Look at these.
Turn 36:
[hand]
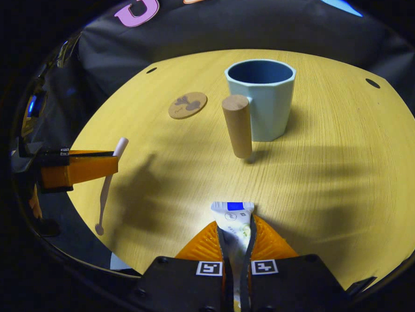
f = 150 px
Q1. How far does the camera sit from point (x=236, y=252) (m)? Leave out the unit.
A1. 0.095

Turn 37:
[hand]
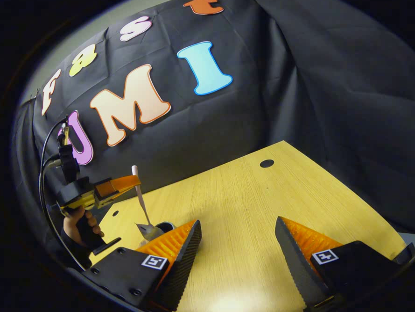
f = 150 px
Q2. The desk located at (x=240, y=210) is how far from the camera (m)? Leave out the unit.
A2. 0.358

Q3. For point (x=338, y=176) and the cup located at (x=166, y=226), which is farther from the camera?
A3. point (x=338, y=176)

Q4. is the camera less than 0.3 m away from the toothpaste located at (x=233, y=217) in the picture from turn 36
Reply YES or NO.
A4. YES

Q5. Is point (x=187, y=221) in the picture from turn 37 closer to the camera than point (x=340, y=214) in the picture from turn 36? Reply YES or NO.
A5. NO

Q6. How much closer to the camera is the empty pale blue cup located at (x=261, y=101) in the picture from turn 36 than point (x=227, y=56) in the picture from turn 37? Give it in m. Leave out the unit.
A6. 0.396

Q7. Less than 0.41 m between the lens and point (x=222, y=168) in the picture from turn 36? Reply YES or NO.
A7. YES

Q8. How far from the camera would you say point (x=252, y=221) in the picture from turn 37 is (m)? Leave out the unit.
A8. 0.304

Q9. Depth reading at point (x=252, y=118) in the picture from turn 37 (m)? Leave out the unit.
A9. 0.616

